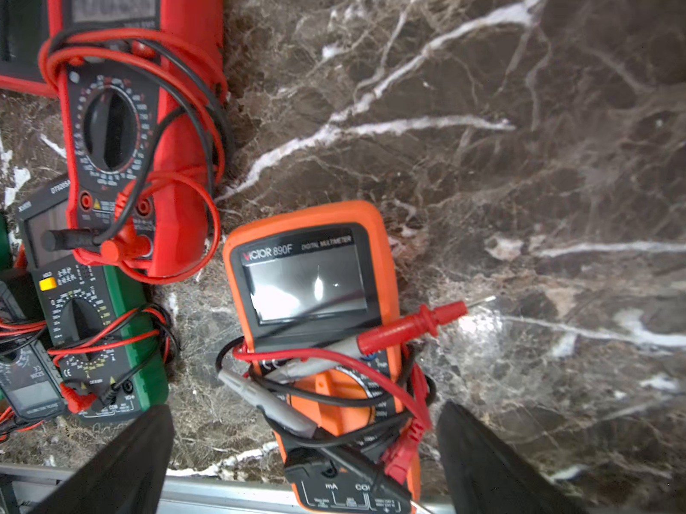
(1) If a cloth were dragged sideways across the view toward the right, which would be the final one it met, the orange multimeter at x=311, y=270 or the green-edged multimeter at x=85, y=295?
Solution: the orange multimeter
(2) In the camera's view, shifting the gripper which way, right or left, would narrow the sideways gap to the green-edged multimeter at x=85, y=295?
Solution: left
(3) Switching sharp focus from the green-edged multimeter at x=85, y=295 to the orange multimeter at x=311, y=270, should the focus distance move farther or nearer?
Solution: nearer
